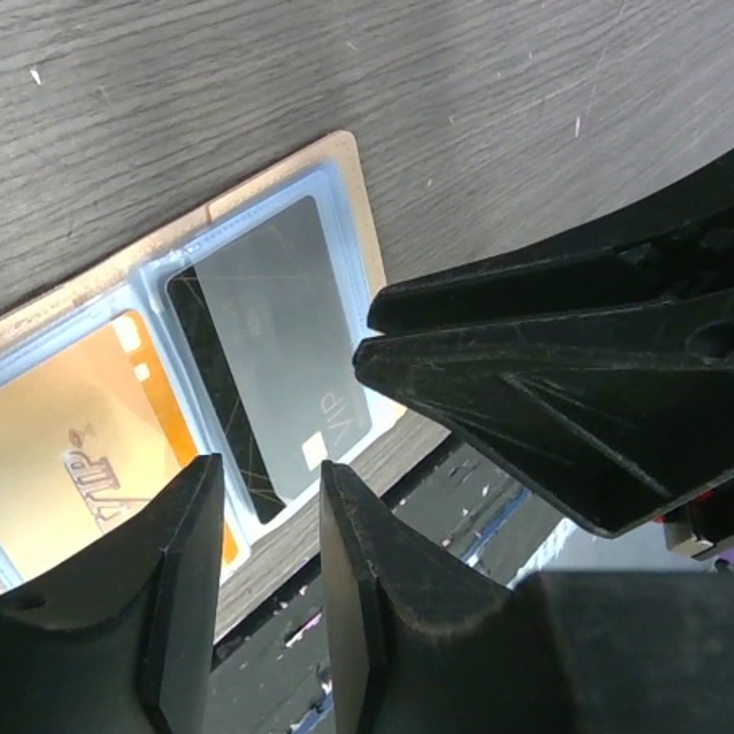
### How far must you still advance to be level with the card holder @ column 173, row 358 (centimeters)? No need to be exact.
4 cm

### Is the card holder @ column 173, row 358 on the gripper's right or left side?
Left

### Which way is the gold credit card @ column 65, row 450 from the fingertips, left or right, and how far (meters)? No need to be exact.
0.05 m left

